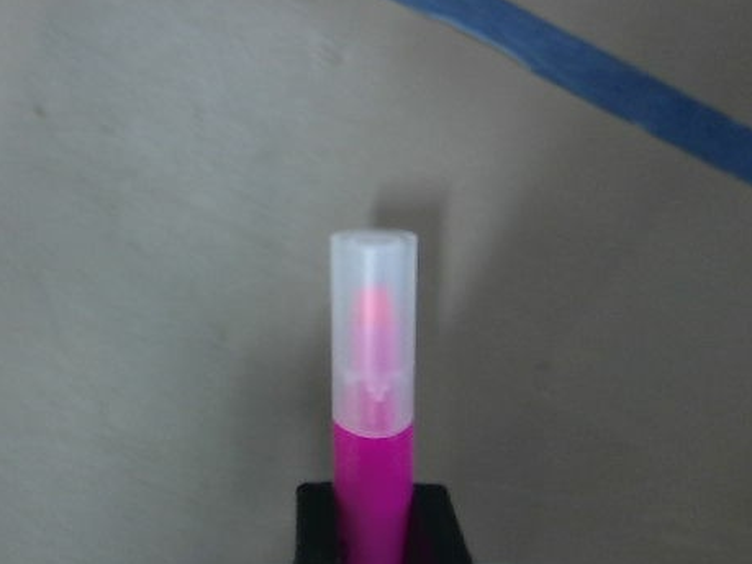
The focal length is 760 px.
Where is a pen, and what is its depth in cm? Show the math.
Location: (371, 263)
Endpoints: (335, 439), (412, 439)
Size in pixels = 412 - 335 = 77 px
Physical size: about 1.5 cm
Depth = focal length * physical size / size in pixels = 760 * 1.5 / 77 = 14.8 cm
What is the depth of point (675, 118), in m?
0.16
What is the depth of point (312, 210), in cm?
16.9
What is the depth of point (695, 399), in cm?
17.5
